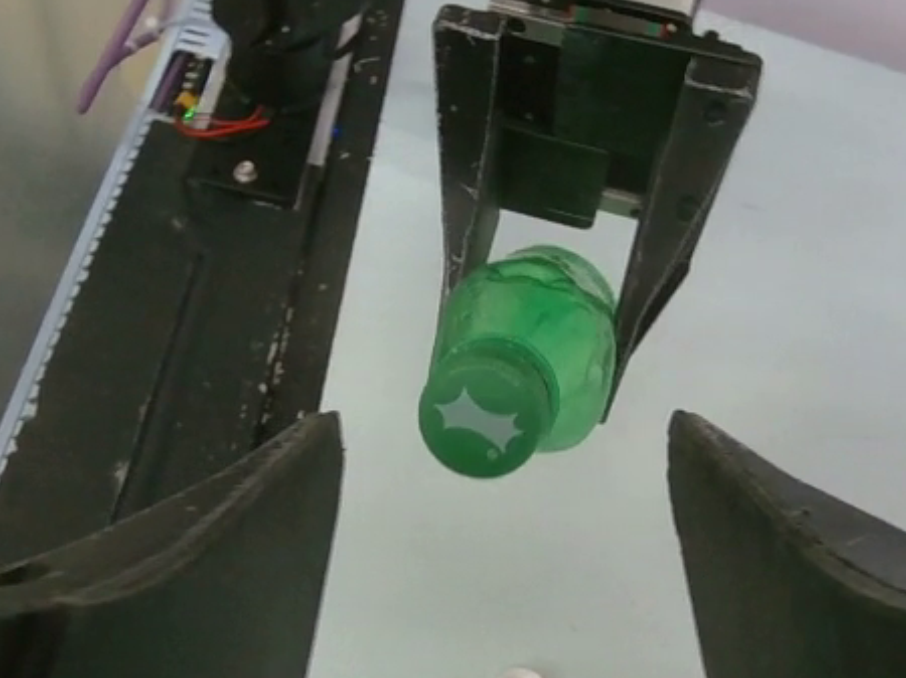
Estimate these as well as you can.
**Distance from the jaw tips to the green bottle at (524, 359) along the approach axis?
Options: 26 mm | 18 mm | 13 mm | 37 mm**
37 mm

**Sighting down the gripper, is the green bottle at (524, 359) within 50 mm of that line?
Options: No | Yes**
Yes

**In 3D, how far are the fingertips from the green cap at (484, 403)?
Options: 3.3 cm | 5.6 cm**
3.3 cm

